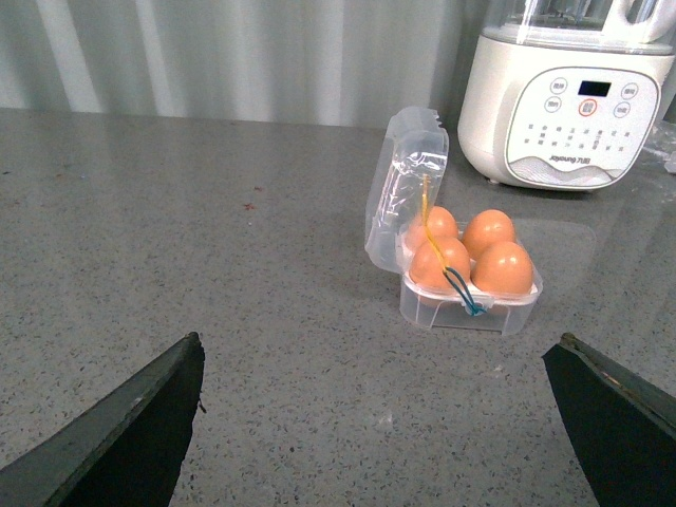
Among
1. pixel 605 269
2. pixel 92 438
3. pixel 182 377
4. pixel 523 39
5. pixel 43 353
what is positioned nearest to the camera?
pixel 92 438

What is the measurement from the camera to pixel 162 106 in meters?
0.736

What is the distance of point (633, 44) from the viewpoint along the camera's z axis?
1.479ft

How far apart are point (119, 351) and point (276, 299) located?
11.3 cm

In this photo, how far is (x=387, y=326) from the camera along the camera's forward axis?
307 millimetres

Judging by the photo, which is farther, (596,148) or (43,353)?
(596,148)

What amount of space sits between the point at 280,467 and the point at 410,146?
192mm

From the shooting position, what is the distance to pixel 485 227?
0.329 m

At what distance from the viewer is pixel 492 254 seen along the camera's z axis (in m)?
0.296

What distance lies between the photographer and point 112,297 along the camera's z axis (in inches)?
12.60

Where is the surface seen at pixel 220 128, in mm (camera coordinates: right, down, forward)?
(-200, -224, 717)

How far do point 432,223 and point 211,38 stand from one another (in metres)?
0.557

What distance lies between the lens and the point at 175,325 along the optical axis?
11.68 inches

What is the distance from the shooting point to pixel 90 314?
30.3 centimetres

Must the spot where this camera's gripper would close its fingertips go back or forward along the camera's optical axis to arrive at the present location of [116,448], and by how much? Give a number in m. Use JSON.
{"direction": "back", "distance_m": 0.035}

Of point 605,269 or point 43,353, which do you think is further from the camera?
point 605,269

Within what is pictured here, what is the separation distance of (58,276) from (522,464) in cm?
35.7

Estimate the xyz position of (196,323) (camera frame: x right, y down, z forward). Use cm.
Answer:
(-10.0, 4.5, 30.0)

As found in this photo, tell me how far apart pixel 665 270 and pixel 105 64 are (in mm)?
835

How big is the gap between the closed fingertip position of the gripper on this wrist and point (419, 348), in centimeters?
19.9

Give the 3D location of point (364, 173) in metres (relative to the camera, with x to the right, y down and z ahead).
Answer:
(0.036, -0.115, 0.562)

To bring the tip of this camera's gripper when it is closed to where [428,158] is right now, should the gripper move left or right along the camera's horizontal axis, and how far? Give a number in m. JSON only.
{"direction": "right", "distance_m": 0.044}

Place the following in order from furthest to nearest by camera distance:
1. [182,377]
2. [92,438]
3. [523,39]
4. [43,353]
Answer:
1. [523,39]
2. [43,353]
3. [182,377]
4. [92,438]

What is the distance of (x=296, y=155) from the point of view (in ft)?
2.014

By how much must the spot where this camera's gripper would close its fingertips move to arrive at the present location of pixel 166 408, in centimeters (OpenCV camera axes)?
(-4.2, 0.7, -2.1)

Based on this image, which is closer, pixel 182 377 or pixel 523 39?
pixel 182 377

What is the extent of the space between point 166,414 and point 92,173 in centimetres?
53.2
